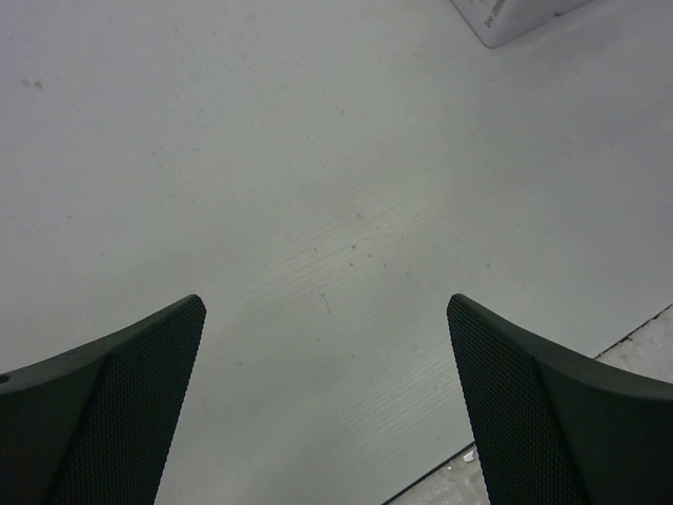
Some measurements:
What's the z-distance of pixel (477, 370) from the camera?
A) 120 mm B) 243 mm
A
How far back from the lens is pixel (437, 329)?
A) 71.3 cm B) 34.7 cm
B
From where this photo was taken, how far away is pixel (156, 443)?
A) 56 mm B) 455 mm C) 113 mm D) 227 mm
C
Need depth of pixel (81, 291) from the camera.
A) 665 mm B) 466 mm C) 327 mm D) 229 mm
C
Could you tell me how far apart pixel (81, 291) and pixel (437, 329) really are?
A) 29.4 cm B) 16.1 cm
A
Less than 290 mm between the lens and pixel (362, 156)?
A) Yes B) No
B
